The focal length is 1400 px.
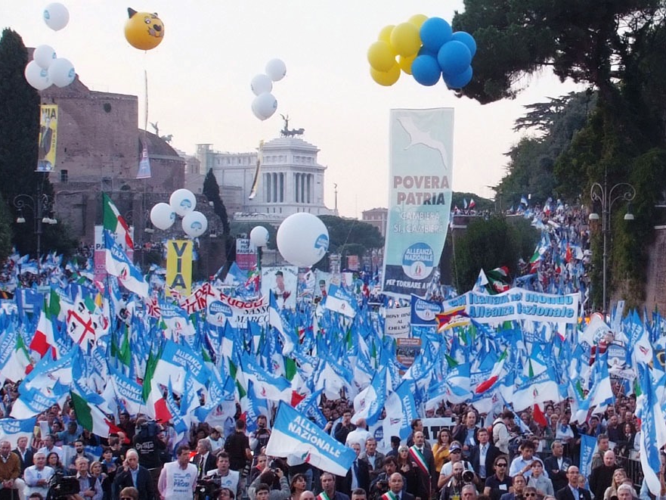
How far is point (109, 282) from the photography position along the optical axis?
26.7m

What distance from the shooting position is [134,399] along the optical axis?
15168mm

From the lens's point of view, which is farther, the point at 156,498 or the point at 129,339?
the point at 129,339

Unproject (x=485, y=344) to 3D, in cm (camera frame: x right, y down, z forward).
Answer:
(215, 133, 1964)

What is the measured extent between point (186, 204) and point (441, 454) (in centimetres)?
4213

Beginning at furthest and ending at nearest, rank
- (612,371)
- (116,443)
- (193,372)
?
(612,371) → (193,372) → (116,443)

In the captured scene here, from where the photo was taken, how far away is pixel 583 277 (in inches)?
1587

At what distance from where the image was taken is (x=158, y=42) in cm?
2782

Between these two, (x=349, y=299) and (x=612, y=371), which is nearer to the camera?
(x=612, y=371)

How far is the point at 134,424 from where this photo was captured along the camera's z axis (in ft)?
47.7

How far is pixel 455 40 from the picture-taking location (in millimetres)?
18185

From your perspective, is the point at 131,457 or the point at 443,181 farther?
the point at 443,181

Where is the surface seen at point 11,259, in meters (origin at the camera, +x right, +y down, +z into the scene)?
(-12.90, 0.36, 56.12)

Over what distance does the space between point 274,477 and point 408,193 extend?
6.60 m

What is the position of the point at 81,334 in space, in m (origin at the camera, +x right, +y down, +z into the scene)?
(-3.85, 1.29, 21.35)

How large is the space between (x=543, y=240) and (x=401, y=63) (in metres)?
26.4

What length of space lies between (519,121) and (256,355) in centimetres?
5887

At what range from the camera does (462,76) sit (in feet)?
60.5

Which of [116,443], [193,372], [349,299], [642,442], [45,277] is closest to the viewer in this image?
[642,442]

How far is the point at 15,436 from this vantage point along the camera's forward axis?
1280 cm

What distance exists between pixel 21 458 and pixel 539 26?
88.8ft

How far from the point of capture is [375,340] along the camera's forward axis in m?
21.5

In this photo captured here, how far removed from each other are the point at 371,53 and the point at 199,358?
17.1 feet
